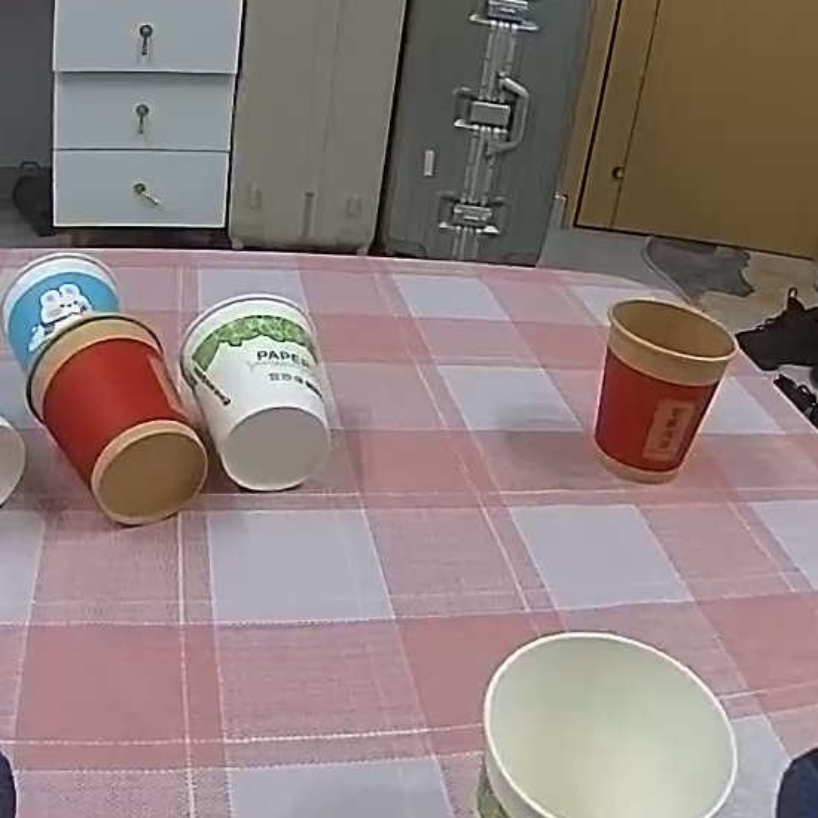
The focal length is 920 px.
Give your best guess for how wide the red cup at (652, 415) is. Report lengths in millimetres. 62 mm
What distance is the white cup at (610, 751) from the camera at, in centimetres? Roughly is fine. 27 cm
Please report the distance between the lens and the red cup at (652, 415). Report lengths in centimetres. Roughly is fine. 48 cm
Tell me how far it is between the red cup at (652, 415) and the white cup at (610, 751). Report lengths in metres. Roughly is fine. 0.25 m
